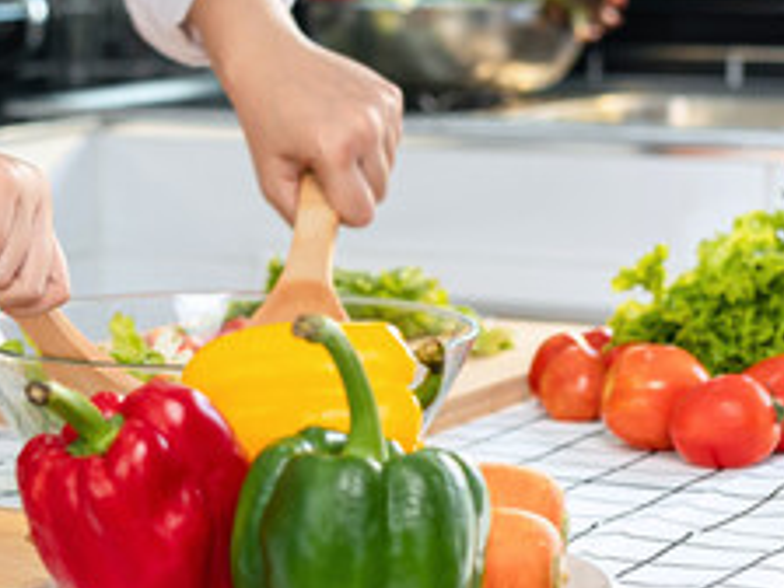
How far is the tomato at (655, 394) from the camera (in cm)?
152.1
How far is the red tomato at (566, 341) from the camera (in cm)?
166.7
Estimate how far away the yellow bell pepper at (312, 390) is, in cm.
113.1
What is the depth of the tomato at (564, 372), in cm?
163.1
